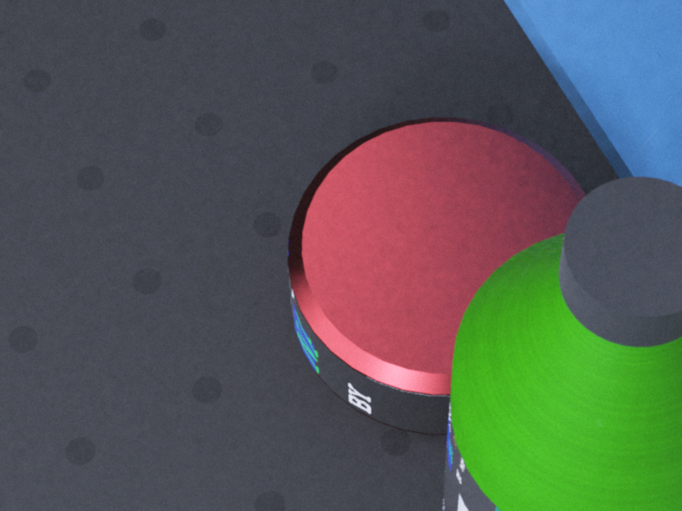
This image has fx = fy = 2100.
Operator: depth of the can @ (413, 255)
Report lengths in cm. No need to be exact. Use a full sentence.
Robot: The camera sees the can @ (413, 255) at a depth of 56 cm.
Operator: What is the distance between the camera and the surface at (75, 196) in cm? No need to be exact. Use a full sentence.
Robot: The estimated depth of the surface at (75, 196) from the camera is 61 cm.
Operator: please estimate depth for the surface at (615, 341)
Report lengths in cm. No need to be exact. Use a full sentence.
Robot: The range from the camera to the surface at (615, 341) is 40 cm.
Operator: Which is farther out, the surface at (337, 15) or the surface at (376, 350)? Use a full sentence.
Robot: Looking at the surface at (337, 15) and the surface at (376, 350), the one further back is the surface at (337, 15).
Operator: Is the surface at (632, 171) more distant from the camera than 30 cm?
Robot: Yes
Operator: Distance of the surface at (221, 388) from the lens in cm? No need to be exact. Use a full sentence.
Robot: The distance from the camera to the surface at (221, 388) is 58 cm.
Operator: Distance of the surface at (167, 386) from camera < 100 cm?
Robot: Yes
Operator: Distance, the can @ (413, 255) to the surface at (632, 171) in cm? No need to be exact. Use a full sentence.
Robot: The distance separating the can @ (413, 255) and the surface at (632, 171) is roughly 8 cm.
